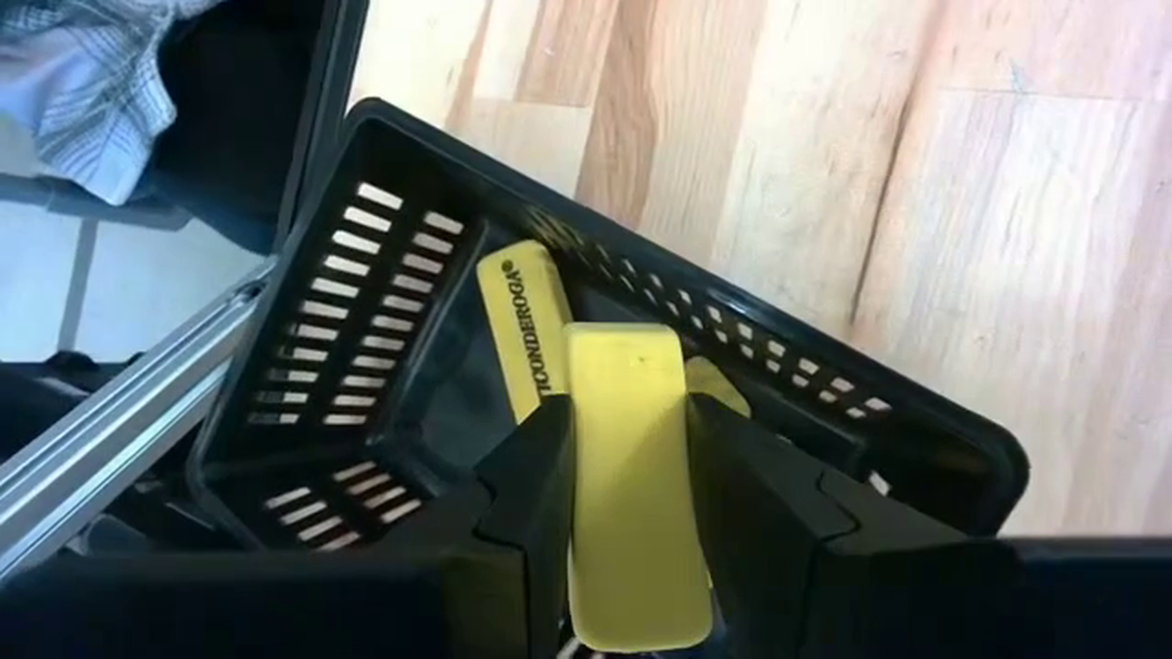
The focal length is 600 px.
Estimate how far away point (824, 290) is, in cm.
15.4
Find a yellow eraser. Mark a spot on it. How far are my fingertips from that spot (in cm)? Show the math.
Where the fingertips would meet: at (641, 425), depth ~ 10.9 cm
Yellow eraser: at (522, 291), depth ~ 17.1 cm
Forward = object depth - fingertip depth = 17.1 - 10.9 = 6.2 cm
Right of the fingertips ~ -2.8 cm
Down from the fingertips ~ -2.8 cm
Distance = sqrt(forward**2 + right**2 + down**2) = sqrt(6.2**2 + (-2.8)**2 + (-2.8)**2) = 7.4 cm
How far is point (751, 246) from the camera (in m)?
0.161
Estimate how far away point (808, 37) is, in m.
0.158
